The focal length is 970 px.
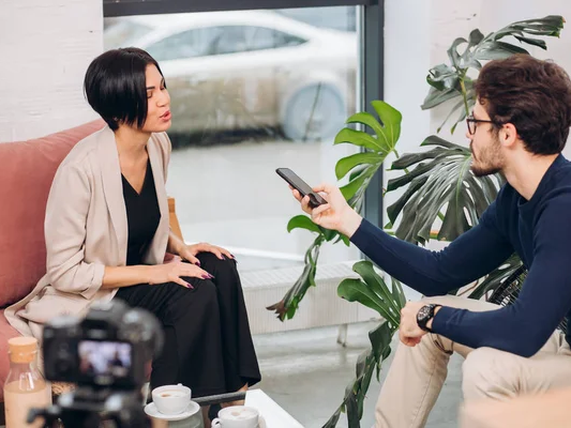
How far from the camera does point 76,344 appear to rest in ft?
3.37

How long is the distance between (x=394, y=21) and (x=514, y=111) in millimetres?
1849

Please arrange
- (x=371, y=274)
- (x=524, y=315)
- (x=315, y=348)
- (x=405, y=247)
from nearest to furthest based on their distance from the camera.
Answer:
1. (x=524, y=315)
2. (x=405, y=247)
3. (x=371, y=274)
4. (x=315, y=348)

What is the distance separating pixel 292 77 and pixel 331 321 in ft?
3.23

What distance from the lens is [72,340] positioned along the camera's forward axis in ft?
3.37

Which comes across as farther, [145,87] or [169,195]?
[169,195]

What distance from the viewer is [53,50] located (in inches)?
126

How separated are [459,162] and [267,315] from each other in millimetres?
1198

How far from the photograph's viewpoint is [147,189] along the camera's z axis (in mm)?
2766

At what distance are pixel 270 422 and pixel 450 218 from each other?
2.66ft

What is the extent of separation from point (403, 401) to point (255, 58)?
75.6 inches

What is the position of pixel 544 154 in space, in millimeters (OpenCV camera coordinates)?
(563, -129, 2095)

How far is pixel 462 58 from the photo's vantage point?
120 inches

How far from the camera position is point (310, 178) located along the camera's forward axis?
3985mm

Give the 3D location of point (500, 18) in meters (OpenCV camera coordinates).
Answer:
(0.84, -0.77, 3.79)

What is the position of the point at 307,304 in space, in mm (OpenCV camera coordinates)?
(86, 347, 3710)

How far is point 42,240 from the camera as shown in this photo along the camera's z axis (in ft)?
9.03

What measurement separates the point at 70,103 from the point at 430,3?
1.39 metres

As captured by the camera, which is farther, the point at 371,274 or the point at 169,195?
the point at 169,195

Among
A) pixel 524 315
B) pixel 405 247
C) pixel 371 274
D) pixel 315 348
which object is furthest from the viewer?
pixel 315 348

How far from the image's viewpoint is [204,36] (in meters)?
3.68

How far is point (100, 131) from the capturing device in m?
2.72

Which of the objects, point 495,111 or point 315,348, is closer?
point 495,111
